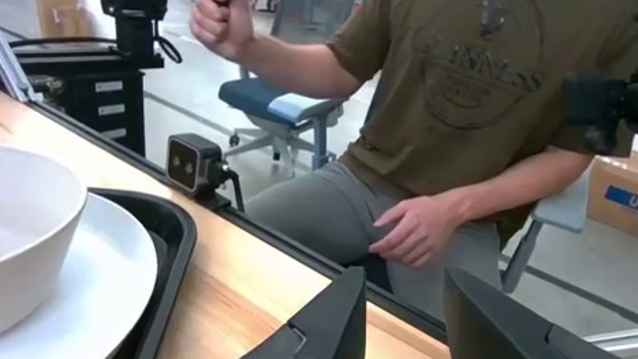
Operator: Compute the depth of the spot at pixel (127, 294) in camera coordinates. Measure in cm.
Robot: 28.0 centimetres.
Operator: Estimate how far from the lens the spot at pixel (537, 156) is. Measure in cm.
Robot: 58.7 centimetres.
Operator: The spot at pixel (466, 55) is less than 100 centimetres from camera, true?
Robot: Yep.
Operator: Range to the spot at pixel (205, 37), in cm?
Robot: 57.1 centimetres.
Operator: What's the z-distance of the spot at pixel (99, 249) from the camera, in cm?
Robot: 31.8 centimetres.
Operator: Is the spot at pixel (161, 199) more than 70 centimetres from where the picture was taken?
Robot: Nope.
